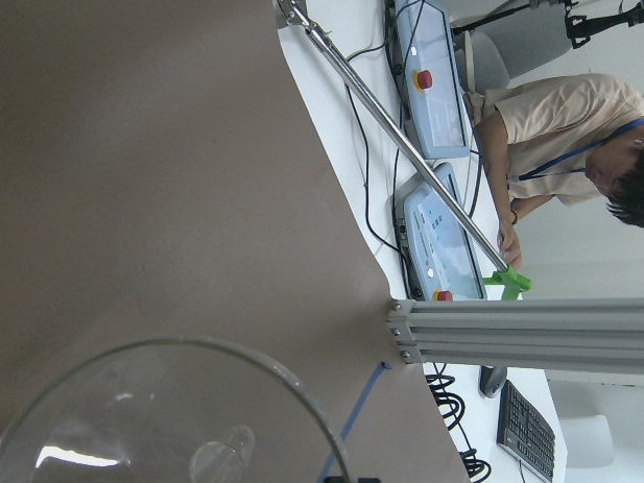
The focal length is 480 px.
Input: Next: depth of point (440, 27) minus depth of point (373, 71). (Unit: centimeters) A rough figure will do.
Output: 16 cm
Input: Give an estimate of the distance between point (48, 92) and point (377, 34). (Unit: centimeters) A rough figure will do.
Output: 63 cm
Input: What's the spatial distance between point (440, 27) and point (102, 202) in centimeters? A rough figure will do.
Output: 83 cm
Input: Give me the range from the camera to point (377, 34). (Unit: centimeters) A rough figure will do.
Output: 78 cm
